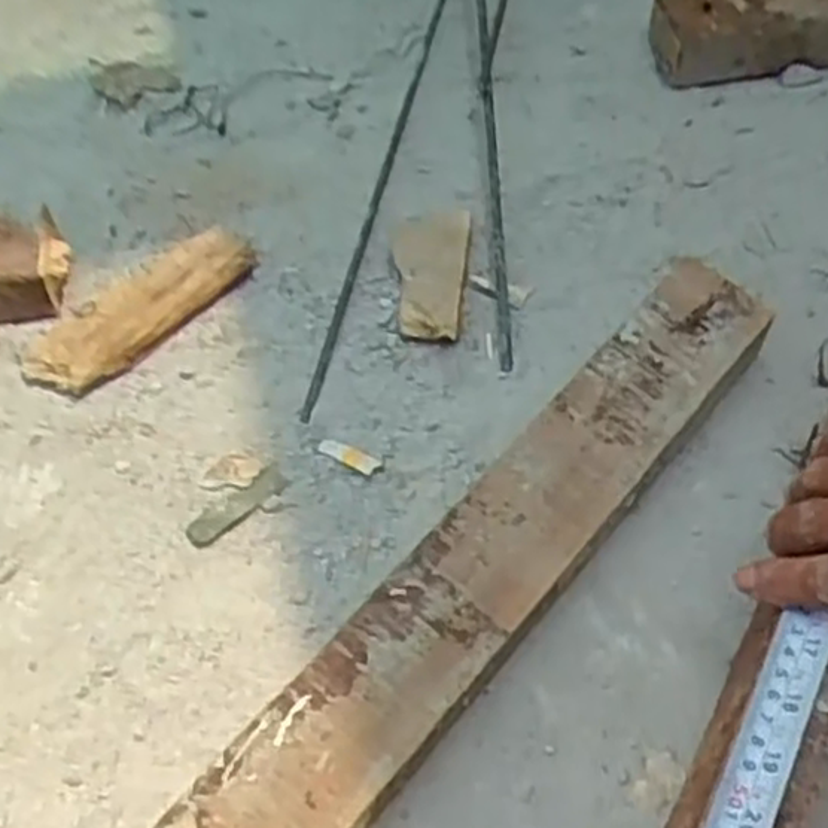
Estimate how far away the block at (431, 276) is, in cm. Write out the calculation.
Edge pixels: (434, 212), (434, 342)
Real span ≈ 7.5 cm
Apparent span = 342 − 212 = 130 px
Focal length ≈ 1030 px
Distance from the camera = focal length × real span ÷ apparent span = 1030 × 7.5 ÷ 130 = 59.4 cm
